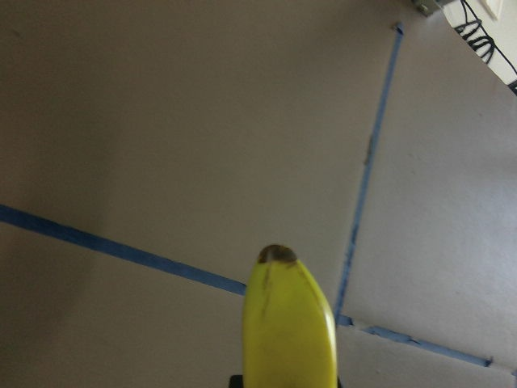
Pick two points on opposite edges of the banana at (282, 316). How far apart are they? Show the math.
Actual span ≈ 2.9 cm
Opposite edges: (243, 316), (332, 316)
Apparent span = 332 - 243 = 89 px
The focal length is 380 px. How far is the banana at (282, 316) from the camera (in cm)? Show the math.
Depth = focal length × actual span / apparent span = 380 × 2.9 / 89 = 12.4 cm
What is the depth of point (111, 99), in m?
0.267
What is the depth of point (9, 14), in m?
0.235
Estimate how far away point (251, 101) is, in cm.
32.7
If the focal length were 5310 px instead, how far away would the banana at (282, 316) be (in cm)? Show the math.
Depth = focal length × actual span / apparent span = 5310 × 2.9 / 89 = 173.0 cm
